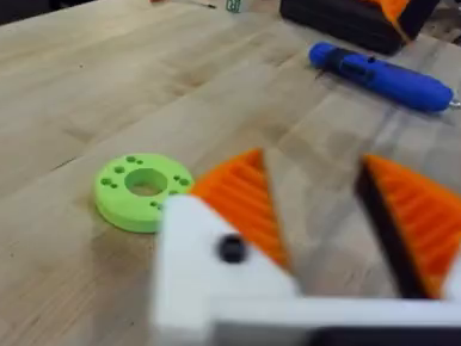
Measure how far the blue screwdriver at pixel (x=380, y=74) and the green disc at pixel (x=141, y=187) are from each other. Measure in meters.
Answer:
0.391m
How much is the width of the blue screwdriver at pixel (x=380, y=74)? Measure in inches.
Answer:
1.9in
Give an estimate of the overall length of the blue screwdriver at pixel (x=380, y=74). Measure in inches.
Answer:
8.0in
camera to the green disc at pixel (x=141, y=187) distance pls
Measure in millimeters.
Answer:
404mm
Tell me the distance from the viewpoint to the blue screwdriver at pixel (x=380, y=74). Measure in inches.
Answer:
23.9in
